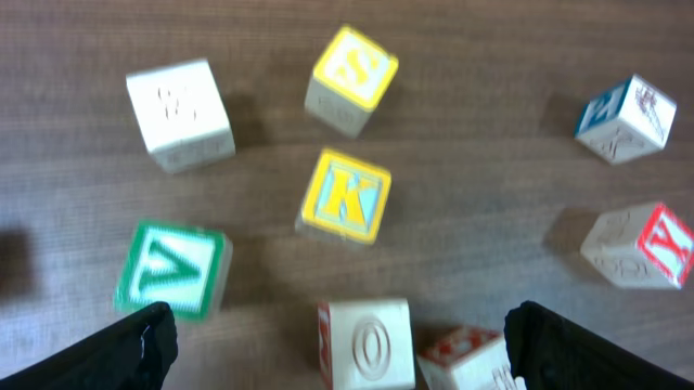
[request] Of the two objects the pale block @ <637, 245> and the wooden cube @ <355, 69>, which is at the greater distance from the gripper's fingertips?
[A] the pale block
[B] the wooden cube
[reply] A
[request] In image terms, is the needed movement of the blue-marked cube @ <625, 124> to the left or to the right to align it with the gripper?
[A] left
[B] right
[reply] A
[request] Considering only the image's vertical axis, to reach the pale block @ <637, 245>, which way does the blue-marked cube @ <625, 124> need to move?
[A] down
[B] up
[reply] A
